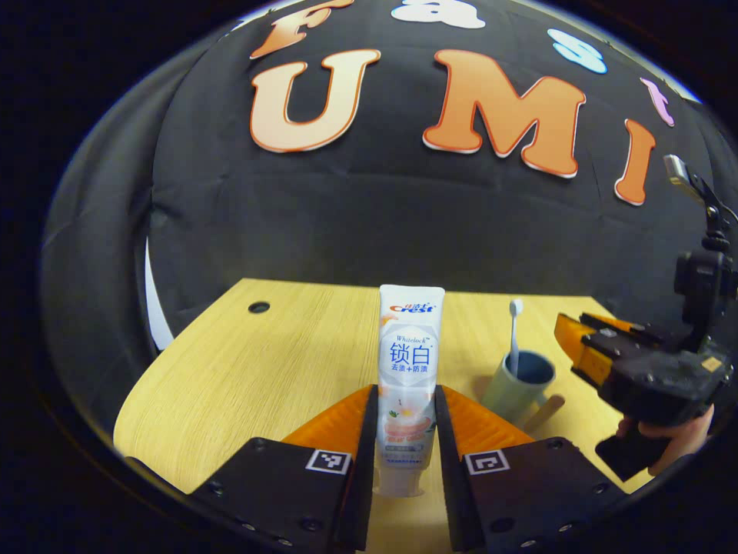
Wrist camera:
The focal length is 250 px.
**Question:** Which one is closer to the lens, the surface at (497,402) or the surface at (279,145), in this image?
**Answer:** surface at (497,402)

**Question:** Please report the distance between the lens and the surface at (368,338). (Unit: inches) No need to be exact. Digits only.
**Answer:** 19

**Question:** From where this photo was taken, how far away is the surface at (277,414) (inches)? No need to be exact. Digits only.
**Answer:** 12

